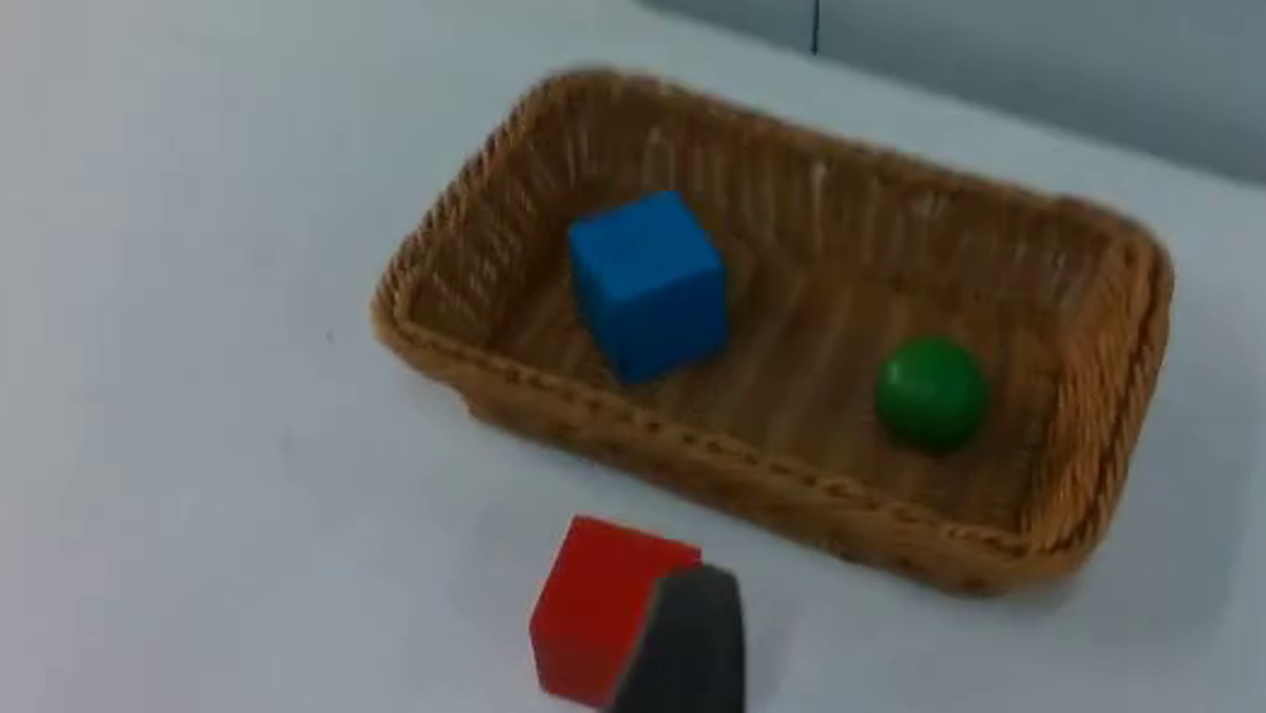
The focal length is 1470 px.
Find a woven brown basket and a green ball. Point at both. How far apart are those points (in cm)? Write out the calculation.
Woven brown basket: at (861, 247), depth ≈ 65.7 cm
Green ball: at (931, 400), depth ≈ 56.9 cm
Offset across the image ≈ 6.2 cm
Depth offset = 65.7 - 56.9 = 8.8 cm
Total distance = √(offset across the image² + depth offset²) = √(6.2² + 8.8²) = 10.8 cm
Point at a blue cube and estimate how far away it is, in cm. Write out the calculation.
Pixel: (651, 283)
Edges: (623, 207), (680, 364)
Size in the image = √((680 - 623)² + (364 - 207)²) = 167 px
Actual size ≈ 7.0 cm
Depth = focal length × actual size / size in the image = 1470 × 7.0 / 167 = 61.6 cm
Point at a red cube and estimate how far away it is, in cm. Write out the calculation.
Pixel: (593, 610)
Edges: (568, 698), (639, 533)
Size in the image = √((639 - 568)² + (698 - 533)²) = 180 px
Actual size ≈ 6.4 cm
Depth = focal length × actual size / size in the image = 1470 × 6.4 / 180 = 52.3 cm
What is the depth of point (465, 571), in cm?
57.6
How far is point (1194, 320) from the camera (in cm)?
65.8
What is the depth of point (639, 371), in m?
0.616
